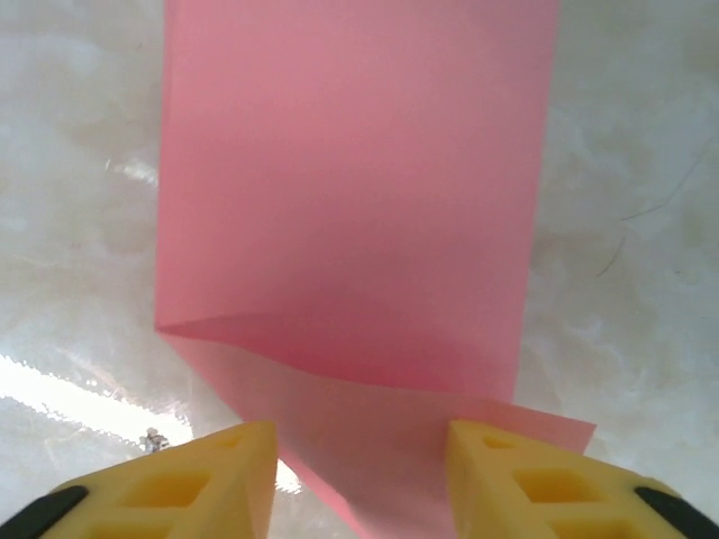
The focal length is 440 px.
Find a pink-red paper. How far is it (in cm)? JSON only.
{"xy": [353, 140], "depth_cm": 10.9}
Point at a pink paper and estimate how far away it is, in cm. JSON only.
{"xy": [365, 444], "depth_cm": 12.0}
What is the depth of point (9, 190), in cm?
9.8
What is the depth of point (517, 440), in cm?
7.8
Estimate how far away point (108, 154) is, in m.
0.101
